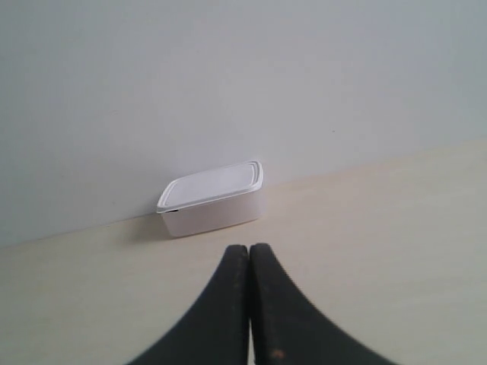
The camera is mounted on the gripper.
Query: Along the viewing direction, how far away is the container located at <218, 198>? A rough figure will do.
Result: 24 inches
Query: Across, is the container located at <218, 198> bigger than 3.7 inches?
Result: Yes
